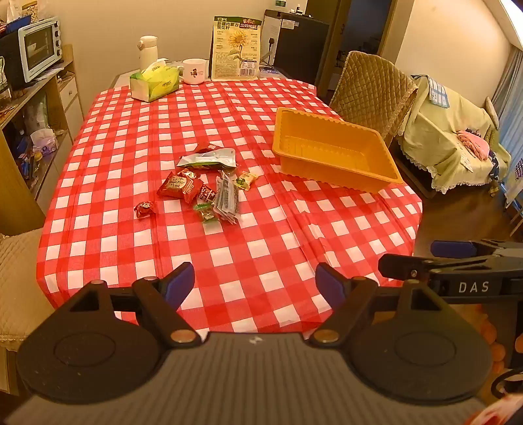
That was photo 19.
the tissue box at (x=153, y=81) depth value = 611 millimeters.
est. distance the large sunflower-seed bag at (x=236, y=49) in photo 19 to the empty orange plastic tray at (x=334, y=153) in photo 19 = 572 millimeters.
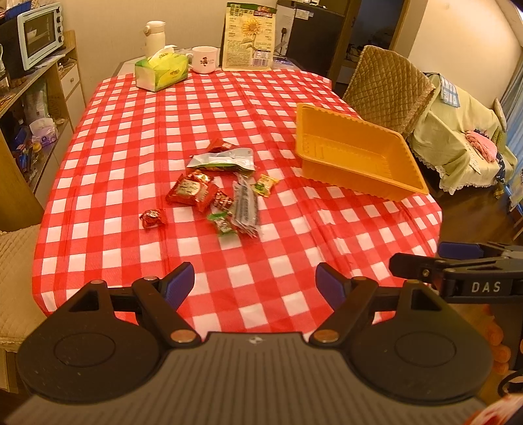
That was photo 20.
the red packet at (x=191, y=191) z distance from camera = 341 millimeters.
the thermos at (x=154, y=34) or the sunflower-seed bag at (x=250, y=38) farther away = The sunflower-seed bag.
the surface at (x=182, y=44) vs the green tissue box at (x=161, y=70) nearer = The green tissue box at (x=161, y=70).
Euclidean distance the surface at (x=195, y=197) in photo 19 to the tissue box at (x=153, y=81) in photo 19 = 451 millimeters.
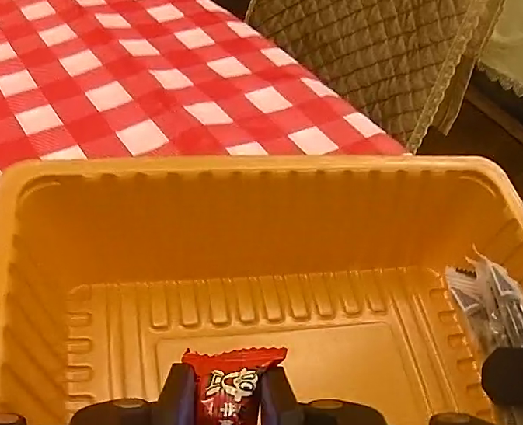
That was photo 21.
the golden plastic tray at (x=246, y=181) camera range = 288 millimeters.
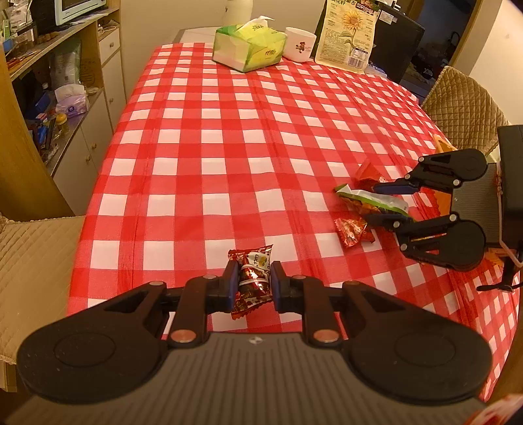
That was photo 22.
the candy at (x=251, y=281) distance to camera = 133 millimeters.
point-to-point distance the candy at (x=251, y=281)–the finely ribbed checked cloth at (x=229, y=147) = 207 millimeters.
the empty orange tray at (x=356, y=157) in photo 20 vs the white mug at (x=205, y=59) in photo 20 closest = The empty orange tray.
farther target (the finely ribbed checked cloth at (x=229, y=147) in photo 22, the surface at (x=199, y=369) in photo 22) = The finely ribbed checked cloth at (x=229, y=147) in photo 22.
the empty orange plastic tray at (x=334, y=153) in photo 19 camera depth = 567 millimeters.
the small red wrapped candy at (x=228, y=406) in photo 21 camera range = 132 millimeters.
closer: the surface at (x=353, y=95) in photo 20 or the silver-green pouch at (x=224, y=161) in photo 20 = The silver-green pouch at (x=224, y=161) in photo 20.
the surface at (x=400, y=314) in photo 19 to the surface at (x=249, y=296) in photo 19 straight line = 262 millimeters.
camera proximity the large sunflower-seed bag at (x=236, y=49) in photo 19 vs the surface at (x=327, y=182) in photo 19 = The surface at (x=327, y=182) in photo 19.
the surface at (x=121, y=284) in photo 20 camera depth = 261 millimeters.
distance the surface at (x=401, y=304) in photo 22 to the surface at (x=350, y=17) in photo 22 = 774 millimeters.
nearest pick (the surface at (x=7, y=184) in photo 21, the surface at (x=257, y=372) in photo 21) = The surface at (x=257, y=372) in photo 21.
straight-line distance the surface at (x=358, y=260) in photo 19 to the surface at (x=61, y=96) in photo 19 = 1500 millimeters.
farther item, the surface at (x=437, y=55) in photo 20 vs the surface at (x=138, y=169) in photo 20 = The surface at (x=437, y=55) in photo 20.
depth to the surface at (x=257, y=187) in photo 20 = 397 millimeters.
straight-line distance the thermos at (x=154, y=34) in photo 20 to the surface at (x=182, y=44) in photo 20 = 759 millimeters.
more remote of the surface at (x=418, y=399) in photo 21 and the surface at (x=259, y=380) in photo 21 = The surface at (x=418, y=399) in photo 21.
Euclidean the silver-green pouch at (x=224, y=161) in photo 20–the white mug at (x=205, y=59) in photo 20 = 482 millimeters.
